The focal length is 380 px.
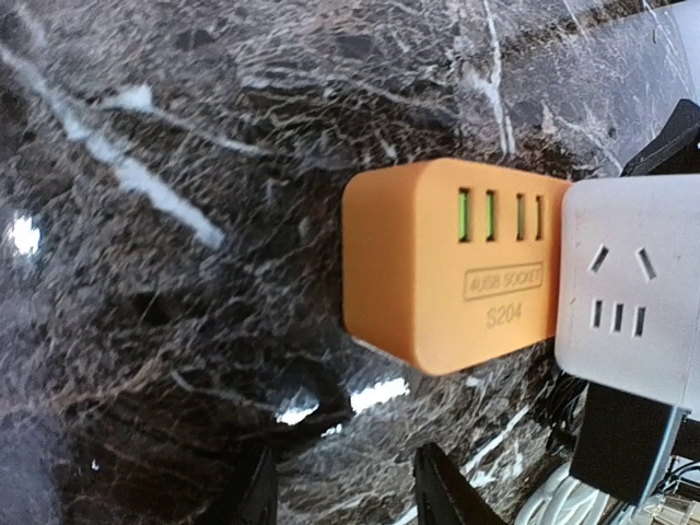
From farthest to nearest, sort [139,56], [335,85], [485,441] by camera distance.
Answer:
[485,441] > [335,85] > [139,56]

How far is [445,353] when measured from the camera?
8.0 centimetres

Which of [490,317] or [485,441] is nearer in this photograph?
[490,317]

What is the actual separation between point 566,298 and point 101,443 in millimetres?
130

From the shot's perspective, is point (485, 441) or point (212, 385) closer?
point (212, 385)

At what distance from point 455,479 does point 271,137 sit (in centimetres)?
9.2

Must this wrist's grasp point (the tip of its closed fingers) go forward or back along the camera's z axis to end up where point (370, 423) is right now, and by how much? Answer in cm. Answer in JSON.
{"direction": "forward", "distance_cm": 1.8}

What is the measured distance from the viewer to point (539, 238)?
3.73 inches

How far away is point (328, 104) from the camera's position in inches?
3.80

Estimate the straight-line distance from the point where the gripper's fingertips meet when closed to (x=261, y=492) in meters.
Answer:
0.030

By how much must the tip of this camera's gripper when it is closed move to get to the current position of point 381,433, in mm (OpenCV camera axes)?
(11, 1, 21)

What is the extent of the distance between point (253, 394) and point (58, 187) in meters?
0.071

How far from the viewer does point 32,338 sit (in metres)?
0.066

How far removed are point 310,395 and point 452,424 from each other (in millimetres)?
62

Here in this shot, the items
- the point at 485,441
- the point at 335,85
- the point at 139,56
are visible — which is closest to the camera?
the point at 139,56

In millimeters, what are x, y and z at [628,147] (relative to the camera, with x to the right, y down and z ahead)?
(198, -80, 196)

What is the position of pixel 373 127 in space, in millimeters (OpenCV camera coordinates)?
(9, -39, 103)

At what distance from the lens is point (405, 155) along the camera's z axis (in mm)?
109

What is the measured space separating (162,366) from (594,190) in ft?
0.392

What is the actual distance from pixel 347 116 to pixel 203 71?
0.041 metres

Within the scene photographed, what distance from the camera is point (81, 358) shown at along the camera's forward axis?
0.072 metres

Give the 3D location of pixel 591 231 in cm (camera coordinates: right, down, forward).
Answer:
(6.6, -0.9, 8.3)

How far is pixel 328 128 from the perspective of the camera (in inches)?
3.82

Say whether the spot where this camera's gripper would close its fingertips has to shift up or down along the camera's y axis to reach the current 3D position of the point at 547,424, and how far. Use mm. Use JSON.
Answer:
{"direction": "down", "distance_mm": 29}

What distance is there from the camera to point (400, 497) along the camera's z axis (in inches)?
4.73

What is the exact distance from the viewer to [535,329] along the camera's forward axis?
0.096 m
